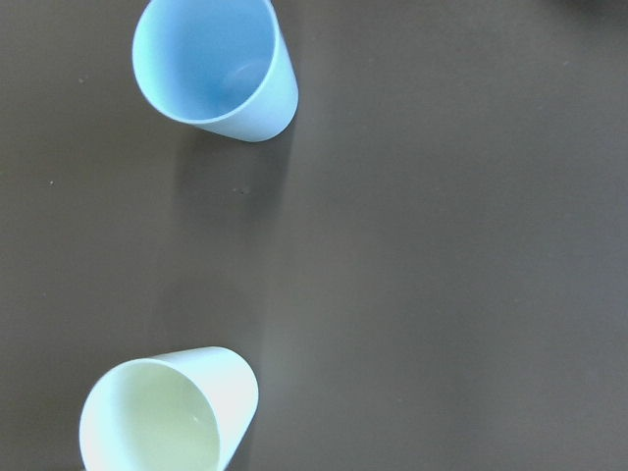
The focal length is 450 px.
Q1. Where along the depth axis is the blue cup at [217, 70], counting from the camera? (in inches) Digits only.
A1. 11.4

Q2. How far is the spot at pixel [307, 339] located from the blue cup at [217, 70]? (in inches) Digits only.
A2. 7.2

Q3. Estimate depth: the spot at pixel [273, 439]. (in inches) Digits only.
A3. 11.6

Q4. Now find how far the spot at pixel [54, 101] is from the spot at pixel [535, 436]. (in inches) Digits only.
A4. 15.6

